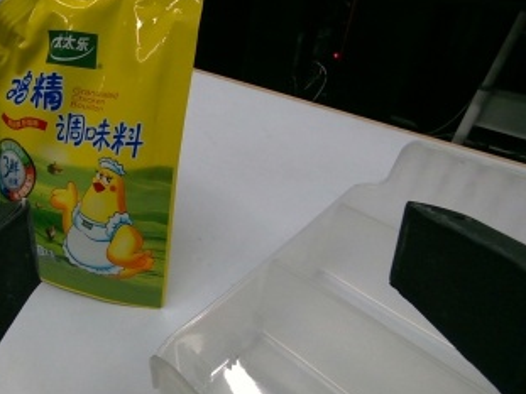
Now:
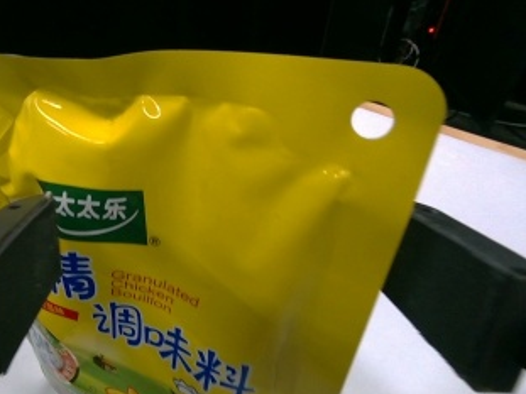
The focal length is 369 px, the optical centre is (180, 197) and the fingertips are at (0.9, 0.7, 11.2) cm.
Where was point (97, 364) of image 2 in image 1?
[49, 171]
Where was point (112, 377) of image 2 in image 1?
[58, 179]
